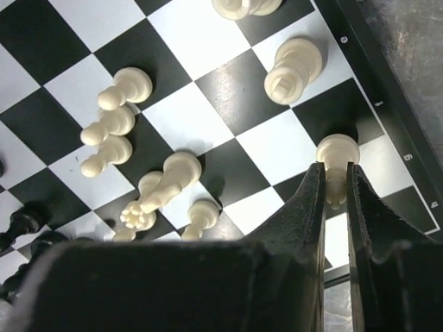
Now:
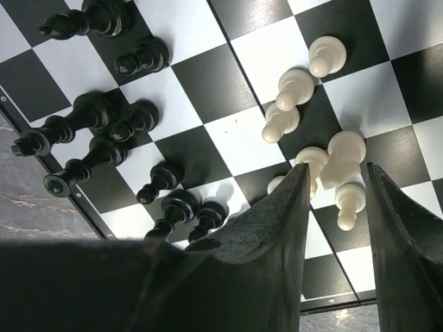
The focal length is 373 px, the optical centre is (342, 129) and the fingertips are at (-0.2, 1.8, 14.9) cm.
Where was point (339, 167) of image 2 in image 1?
[165, 189]
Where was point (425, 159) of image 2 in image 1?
[258, 167]
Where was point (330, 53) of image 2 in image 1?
[126, 83]
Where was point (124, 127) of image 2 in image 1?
out of view
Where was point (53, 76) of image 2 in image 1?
out of view
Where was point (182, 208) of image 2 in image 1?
[50, 248]
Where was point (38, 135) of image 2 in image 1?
out of view
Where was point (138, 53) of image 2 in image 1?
out of view
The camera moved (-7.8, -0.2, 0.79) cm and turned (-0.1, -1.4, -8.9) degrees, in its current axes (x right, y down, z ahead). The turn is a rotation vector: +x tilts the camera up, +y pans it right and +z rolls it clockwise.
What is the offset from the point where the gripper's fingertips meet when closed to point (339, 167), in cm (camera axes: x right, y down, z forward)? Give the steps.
In image 1: (165, 189)
Lens distortion: small
Corrected for the turn = (165, 189) rotated by (0.1, 1.4, 8.9) degrees = (169, 161)
Disparity in x = 169 − 339 = -170 px
Pixels from centre = 169 − 342 = -173 px
Depth = (focal length × move right − pixels from centre × move ahead) ÷ disparity = (373 × (-7.8) − (-173) × 0.79) ÷ (-170) = (-2909.4 − (-136.67)) ÷ (-170) = -2772.73 ÷ (-170) = 16.3 cm
Right of the camera = (x − centre x) × depth ÷ focal length = (339 − 342) × 16.3 ÷ 373 = -0.1 cm
Down from the camera = (y − centre y) × depth ÷ focal length = (167 − 129) × 16.3 ÷ 373 = 1.7 cm
Offset = (right, down, depth) − fingertips = (-0.1, 1.7, 16.3) − (-0.2, 1.8, 14.9) = (0.1, -0.1, 1.4) cm
Between the fingers? maybe
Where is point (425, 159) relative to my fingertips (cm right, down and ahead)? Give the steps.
In image 1: (258, 167)
Lens distortion: small
Corrected for the turn = (258, 167) rotated by (0.1, 1.4, 8.9) degrees = (263, 153)
Disparity in x = 263 − 425 = -162 px
Pixels from centre = 263 − 342 = -79 px
Depth = (focal length × move right − pixels from centre × move ahead) ÷ disparity = (373 × (-7.8) − (-79) × 0.79) ÷ (-162) = (-2909.4 − (-62.41)) ÷ (-162) = -2846.99 ÷ (-162) = 17.6 cm
Right of the camera = (x − centre x) × depth ÷ focal length = (425 − 342) × 17.6 ÷ 373 = 3.9 cm
Down from the camera = (y − centre y) × depth ÷ focal length = (159 − 129) × 17.6 ÷ 373 = 1.4 cm
Offset = (right, down, depth) − fingertips = (3.9, 1.4, 17.6) − (-0.2, 1.8, 14.9) = (4.1, -0.4, 2.7) cm
Between the fingers? no
